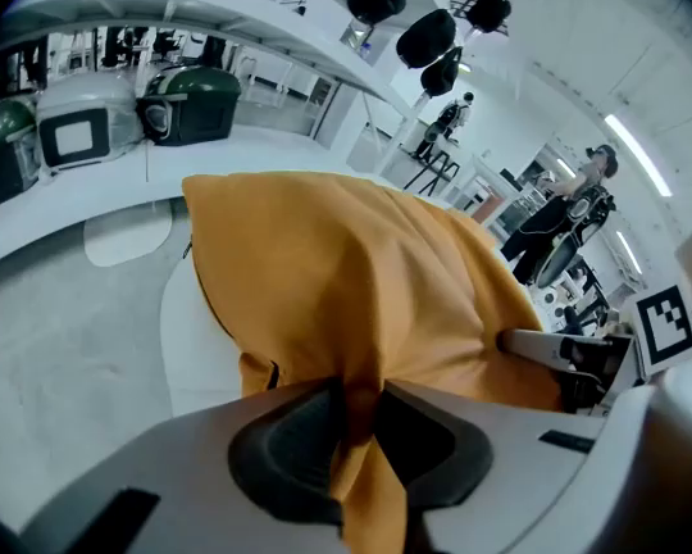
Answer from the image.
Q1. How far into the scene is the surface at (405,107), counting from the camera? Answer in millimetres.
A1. 671 mm, roughly.

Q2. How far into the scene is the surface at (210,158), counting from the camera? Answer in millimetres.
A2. 508 mm, roughly.

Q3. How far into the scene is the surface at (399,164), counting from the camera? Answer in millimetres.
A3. 2170 mm, roughly.

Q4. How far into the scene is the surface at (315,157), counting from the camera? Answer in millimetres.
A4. 926 mm, roughly.

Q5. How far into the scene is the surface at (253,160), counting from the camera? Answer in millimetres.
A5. 613 mm, roughly.

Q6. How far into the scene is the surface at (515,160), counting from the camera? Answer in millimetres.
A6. 2793 mm, roughly.

